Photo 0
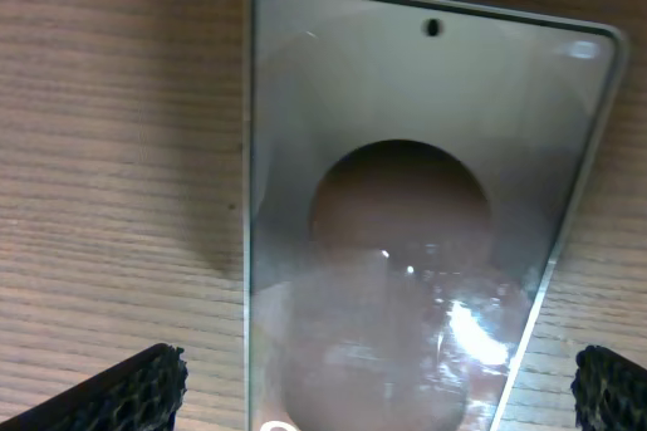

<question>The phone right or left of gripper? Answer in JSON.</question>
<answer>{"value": "right"}</answer>
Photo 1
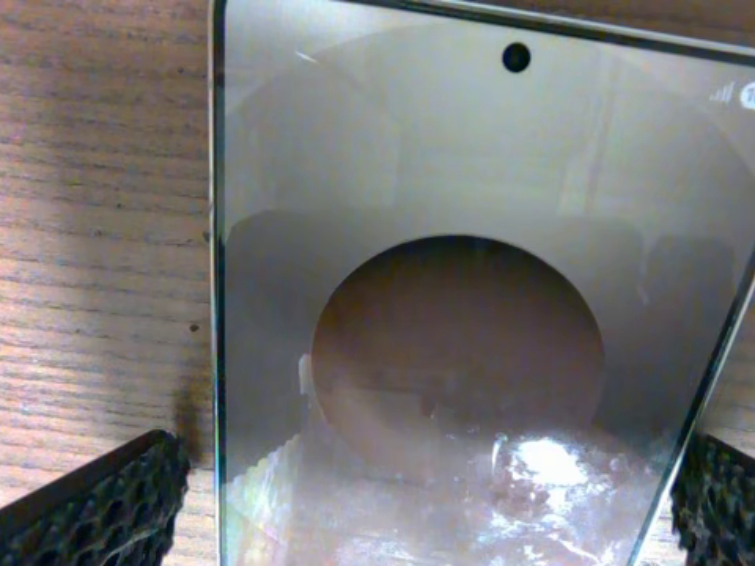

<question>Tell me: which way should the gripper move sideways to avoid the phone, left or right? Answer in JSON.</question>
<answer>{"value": "left"}</answer>
